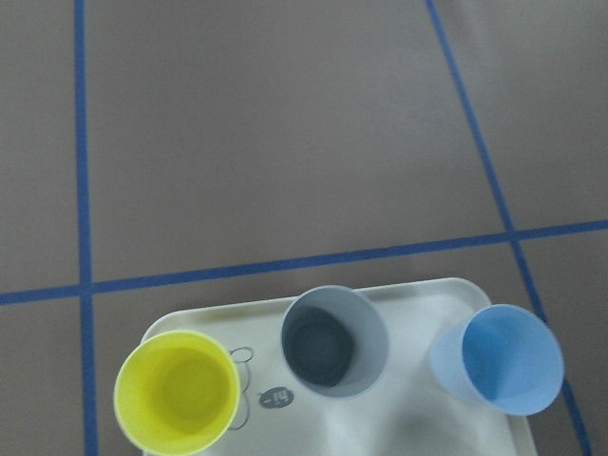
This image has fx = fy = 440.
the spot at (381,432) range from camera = 35.7 cm
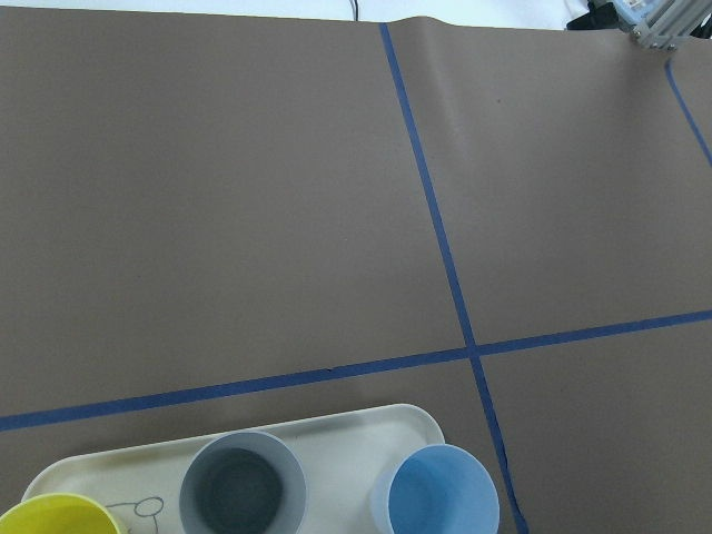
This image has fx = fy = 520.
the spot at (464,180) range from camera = 54.6 cm
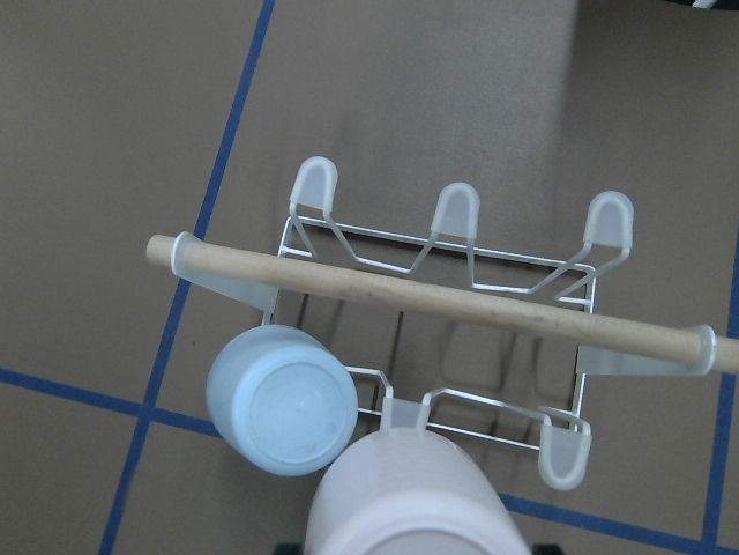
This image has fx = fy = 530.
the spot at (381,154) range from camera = 42.0 cm
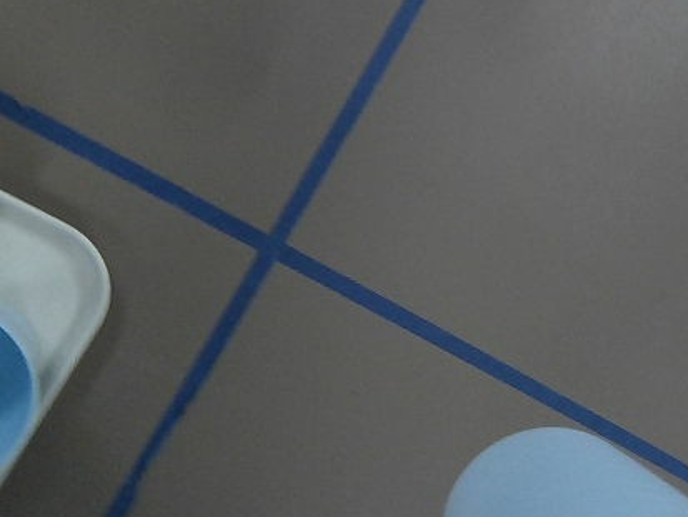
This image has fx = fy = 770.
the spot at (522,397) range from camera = 44.3 cm
